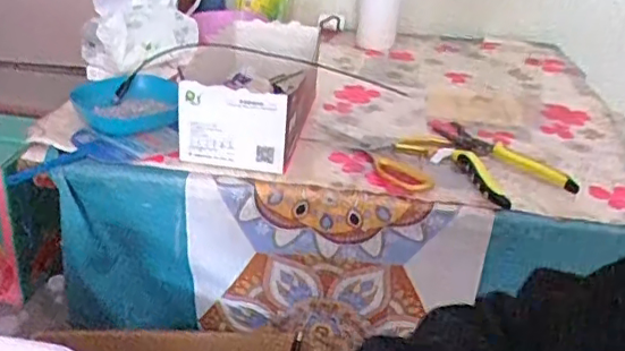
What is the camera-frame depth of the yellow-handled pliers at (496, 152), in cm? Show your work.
Edges: (430, 122), (579, 191)
True span across the view ≈ 18.4 cm
Span in the image = sqrt((579 - 430)^2 + (191 - 122)^2) = 164 px
Focal length ≈ 660 px
Depth = focal length * true span / span in the image = 660 * 18.4 / 164 = 74.0 cm
